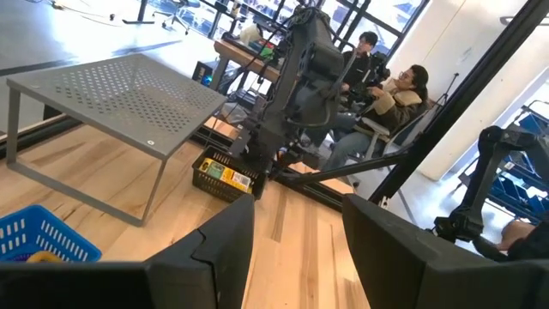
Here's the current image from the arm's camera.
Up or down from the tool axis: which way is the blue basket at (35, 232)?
down
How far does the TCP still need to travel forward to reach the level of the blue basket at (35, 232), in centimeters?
20.0 cm
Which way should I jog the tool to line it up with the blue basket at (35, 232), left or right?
left
